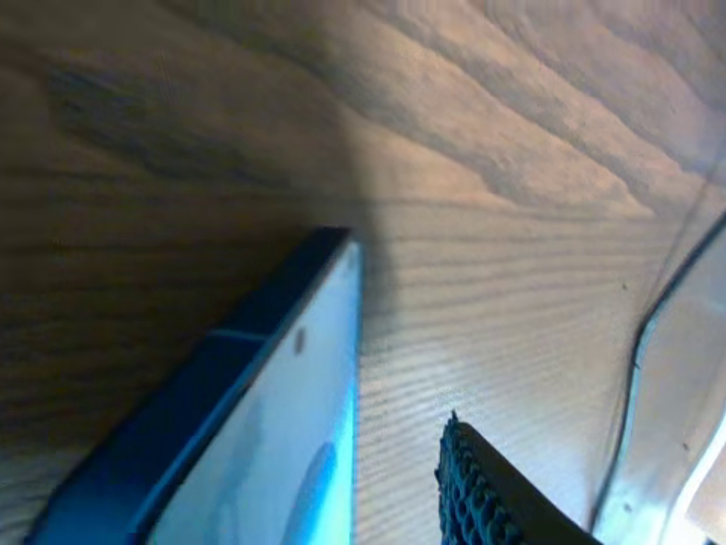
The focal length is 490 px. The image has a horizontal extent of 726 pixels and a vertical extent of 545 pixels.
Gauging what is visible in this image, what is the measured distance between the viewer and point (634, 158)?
174 mm

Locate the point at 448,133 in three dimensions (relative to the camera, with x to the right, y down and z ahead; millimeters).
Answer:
(19, -30, 109)

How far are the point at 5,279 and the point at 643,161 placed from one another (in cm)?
19.3

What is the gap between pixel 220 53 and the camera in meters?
0.071

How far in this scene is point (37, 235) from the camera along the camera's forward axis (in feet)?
0.205

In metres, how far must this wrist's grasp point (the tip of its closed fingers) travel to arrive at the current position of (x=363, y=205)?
0.048

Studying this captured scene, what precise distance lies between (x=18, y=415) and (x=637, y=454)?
0.336 meters

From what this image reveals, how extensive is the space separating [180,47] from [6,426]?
5.9 cm

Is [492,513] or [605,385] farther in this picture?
[605,385]

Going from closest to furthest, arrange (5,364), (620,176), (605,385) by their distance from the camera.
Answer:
(5,364) < (620,176) < (605,385)

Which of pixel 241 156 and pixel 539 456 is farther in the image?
pixel 539 456

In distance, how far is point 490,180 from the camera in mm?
124

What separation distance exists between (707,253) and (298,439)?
0.275 meters

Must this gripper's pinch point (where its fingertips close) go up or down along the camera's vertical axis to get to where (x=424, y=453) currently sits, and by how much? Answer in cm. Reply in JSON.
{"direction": "down", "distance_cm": 1.9}

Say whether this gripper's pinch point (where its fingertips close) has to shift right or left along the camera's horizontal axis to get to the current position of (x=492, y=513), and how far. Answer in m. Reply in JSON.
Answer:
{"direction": "right", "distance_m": 0.023}

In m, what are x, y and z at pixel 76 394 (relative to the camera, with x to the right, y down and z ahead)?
(-0.043, 0.018, 0.072)

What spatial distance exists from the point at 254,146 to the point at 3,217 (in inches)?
1.44

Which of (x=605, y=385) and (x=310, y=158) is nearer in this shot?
(x=310, y=158)

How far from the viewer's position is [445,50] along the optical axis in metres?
0.100

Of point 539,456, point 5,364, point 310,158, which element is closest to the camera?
point 5,364

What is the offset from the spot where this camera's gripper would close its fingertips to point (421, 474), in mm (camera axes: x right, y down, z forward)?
(22, 26, 51)

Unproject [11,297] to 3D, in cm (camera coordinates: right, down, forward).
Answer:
(-4.7, 0.3, 6.3)

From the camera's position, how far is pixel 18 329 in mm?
64

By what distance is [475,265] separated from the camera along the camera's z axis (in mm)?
131

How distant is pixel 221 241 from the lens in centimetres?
8.0

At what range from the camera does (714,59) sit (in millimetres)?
194

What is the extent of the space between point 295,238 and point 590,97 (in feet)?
0.340
